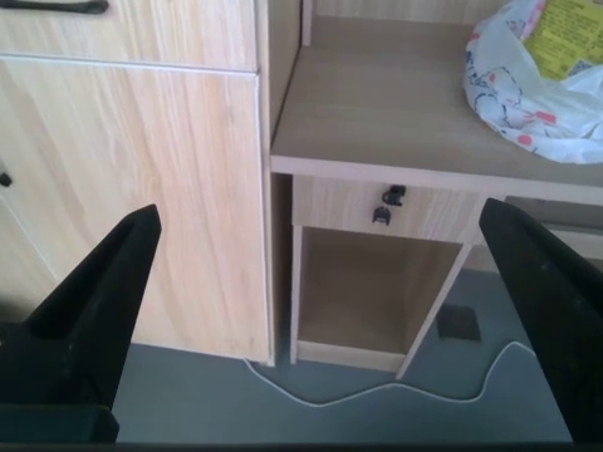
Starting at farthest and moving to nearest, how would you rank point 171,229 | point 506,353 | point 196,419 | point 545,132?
point 506,353 → point 196,419 → point 171,229 → point 545,132

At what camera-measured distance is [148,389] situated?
99.0 centimetres

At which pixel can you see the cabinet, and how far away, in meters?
(130,150), 0.558 meters

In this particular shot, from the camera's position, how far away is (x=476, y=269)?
127.2cm

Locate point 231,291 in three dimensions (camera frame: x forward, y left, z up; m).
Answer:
(0.778, 0.134, -0.128)

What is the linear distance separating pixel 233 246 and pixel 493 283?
0.90m

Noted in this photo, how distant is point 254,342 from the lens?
909 mm

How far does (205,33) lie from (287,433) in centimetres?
86.3

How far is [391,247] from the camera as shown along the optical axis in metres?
1.16

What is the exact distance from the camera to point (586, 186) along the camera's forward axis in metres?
0.53

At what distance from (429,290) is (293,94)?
0.47 metres

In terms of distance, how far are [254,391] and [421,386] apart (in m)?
0.42

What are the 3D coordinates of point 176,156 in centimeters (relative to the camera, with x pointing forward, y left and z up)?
(56.1, 17.2, 9.4)

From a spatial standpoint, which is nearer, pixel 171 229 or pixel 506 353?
pixel 171 229

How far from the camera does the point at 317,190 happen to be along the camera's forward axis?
59.0 centimetres

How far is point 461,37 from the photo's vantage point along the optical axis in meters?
0.78

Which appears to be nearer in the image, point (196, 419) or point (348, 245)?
point (196, 419)

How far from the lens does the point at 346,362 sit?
1.04 m
